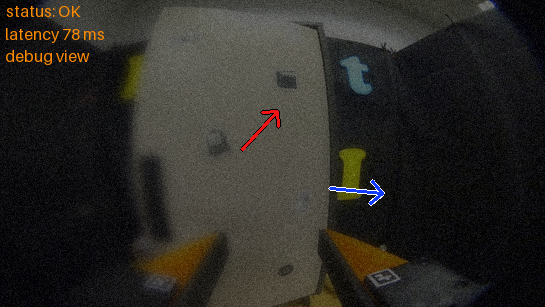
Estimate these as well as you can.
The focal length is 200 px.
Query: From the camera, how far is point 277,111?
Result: 31.3 centimeters
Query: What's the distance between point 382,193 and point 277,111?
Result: 98.7 centimeters
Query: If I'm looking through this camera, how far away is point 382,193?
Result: 99.6 centimeters
